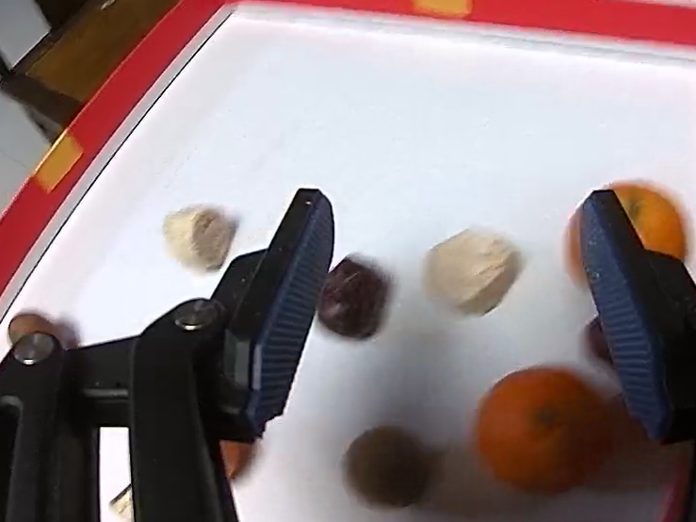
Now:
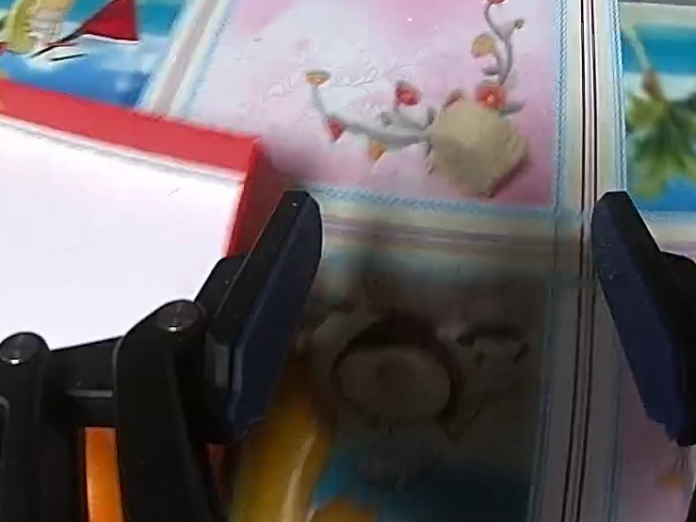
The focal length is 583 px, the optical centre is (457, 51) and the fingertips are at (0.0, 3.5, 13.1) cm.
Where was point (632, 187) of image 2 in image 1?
out of view
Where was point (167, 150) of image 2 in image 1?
[652, 36]
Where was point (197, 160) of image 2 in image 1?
[676, 43]
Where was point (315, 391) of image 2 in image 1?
out of view
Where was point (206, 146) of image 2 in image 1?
[694, 27]
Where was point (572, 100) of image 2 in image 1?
out of view
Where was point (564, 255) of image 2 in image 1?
out of view
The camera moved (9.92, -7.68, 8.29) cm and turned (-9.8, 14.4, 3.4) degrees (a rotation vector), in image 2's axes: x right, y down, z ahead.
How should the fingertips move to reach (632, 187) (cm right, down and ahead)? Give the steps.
In image 1: out of view, so can't triangulate
Depth by eye ≈ 16.6 cm
Right of the camera ≈ 5.3 cm
Down from the camera ≈ 4.1 cm
Offset = (right, down, depth) − fingertips = (5.3, 4.1, 16.6) − (0.0, 3.5, 13.1) = (5.3, 0.6, 3.5) cm
Is that point where the fingertips would close? no
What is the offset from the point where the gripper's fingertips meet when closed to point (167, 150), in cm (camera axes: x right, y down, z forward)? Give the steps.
In image 1: (652, 36)
Lens distortion: too large to triangulate
Depth by eye ≈ 15.0 cm
Right of the camera ≈ -8.3 cm
Down from the camera ≈ 2.8 cm
Offset = (right, down, depth) − fingertips = (-8.3, 2.8, 15.0) − (0.0, 3.5, 13.1) = (-8.3, -0.7, 1.9) cm
Is that point where the fingertips would close? no
